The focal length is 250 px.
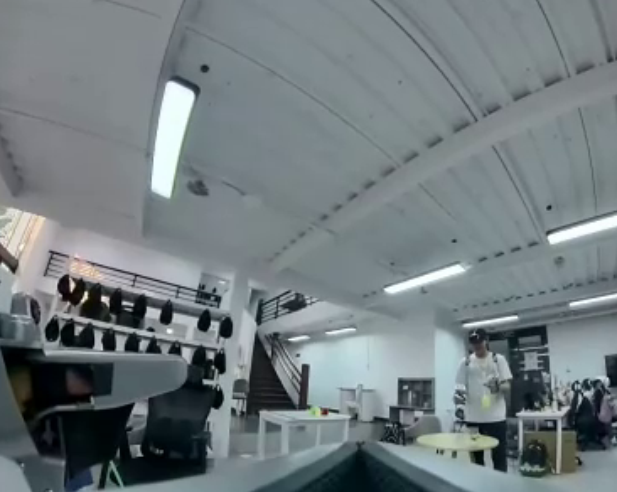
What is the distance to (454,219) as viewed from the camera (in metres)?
2.647

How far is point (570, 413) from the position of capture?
1740 millimetres

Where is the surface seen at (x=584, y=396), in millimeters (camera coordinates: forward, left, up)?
(1724, -3602, -1762)

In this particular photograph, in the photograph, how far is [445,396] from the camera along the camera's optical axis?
3.791m

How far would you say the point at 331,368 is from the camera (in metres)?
5.834

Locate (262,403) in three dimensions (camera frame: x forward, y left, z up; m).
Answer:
(5.256, 1.228, -3.592)

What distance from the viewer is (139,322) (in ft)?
8.625

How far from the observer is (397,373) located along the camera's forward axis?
448.4cm

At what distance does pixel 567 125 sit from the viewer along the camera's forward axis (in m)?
1.354

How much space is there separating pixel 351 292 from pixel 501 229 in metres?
2.921

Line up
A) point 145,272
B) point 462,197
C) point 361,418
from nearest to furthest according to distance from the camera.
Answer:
point 462,197 < point 361,418 < point 145,272

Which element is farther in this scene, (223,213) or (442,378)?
(442,378)

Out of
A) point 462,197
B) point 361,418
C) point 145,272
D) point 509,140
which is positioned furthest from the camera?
point 145,272

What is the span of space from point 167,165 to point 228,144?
55.2 cm

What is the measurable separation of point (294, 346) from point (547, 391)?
6159 mm

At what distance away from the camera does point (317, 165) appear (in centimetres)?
240.2

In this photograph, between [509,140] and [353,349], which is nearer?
[509,140]

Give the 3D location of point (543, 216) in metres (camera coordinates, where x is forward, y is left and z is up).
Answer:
(2.179, -2.555, 0.501)

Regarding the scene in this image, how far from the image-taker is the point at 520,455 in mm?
1649

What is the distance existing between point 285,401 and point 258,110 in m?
6.093

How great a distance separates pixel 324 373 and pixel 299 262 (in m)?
3.517

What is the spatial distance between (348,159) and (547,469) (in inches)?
158.36

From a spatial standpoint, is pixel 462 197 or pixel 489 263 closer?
pixel 462 197
